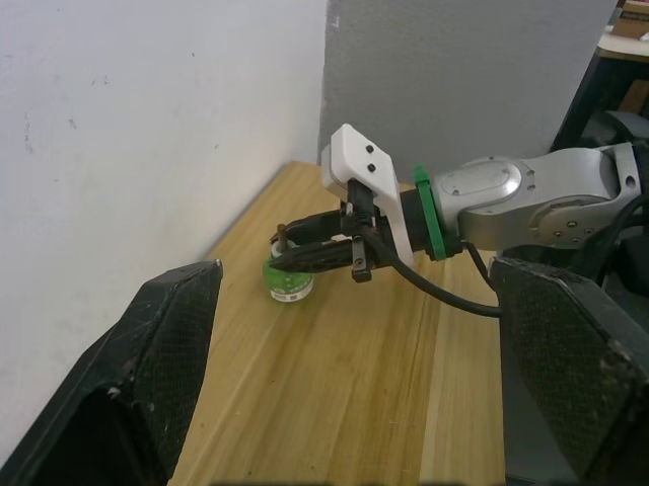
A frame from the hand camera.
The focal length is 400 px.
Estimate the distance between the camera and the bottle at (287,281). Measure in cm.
35.5
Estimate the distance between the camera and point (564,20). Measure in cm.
52.5
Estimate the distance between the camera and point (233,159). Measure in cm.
40.9
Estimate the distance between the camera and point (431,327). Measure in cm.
36.0
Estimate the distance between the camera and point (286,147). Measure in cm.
55.1
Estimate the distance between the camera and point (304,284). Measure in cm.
36.2
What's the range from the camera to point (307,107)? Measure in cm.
60.4
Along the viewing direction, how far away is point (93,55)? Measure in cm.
22.3
